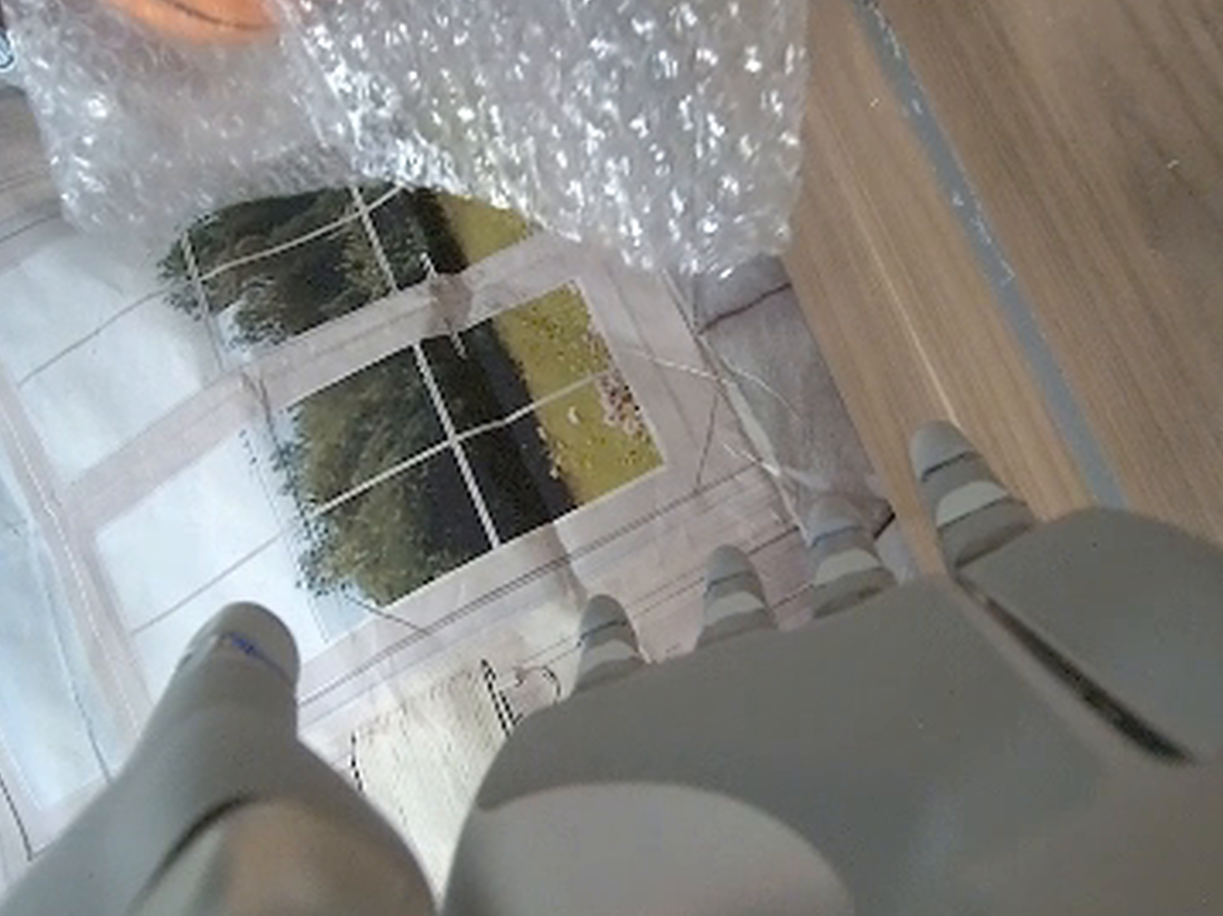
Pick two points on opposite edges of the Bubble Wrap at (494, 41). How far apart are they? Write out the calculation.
True span ≈ 24.9 cm
Endpoints: (18, 41), (801, 41)
Span in the image = 801 - 18 = 783 px
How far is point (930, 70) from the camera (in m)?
0.271
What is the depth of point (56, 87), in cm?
25.2
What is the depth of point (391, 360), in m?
0.528
